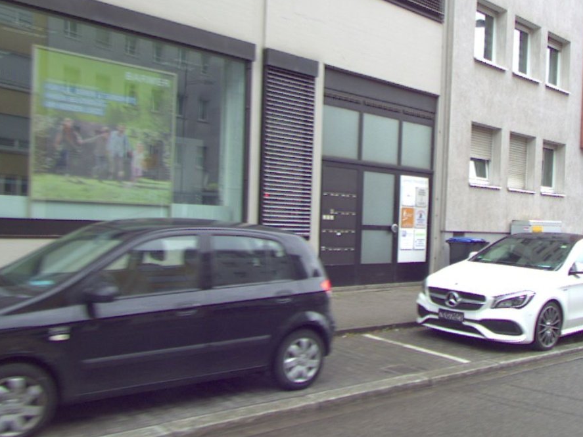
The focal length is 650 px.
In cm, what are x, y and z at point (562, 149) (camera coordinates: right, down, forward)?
(755, -184, 1786)

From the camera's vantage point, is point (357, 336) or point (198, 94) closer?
point (357, 336)

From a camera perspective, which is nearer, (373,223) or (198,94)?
(373,223)

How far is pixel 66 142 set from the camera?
8898mm

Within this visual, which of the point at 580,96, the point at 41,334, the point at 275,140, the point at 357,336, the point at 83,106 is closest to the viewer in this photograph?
the point at 41,334

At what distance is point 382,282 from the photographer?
13.0 meters

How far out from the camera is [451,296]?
8.13m

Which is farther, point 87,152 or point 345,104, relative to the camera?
point 345,104

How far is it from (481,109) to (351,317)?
7720mm

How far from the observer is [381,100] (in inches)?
508

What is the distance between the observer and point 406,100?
13454 millimetres

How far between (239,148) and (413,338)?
4402 mm

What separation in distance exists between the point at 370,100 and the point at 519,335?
20.7ft

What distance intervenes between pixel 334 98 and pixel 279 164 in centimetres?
167

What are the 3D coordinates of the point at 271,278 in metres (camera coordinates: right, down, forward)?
(-0.18, 0.51, 5.76)

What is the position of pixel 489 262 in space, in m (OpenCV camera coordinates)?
(2.72, 0.59, 8.81)

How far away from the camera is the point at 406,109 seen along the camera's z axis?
13.5 meters

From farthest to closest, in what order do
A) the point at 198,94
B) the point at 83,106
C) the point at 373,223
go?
the point at 198,94 → the point at 373,223 → the point at 83,106

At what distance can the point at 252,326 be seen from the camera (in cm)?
534

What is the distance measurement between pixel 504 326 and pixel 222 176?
5.32 m

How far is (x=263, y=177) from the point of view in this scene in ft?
35.5

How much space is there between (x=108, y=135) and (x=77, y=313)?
16.6 feet

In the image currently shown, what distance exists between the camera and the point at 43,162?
343 inches
